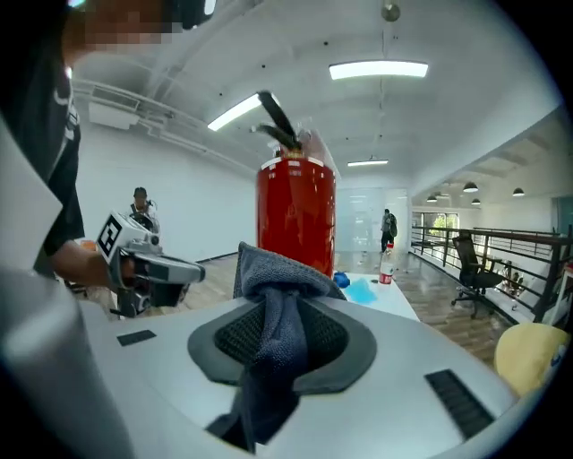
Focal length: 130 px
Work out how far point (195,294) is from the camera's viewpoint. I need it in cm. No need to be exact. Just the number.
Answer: 189
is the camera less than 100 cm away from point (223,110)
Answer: nope
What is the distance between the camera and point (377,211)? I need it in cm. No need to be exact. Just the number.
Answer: 413
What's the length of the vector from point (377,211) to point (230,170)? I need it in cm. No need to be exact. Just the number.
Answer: 503
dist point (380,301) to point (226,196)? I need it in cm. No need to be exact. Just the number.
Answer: 415
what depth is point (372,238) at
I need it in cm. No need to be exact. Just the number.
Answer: 415
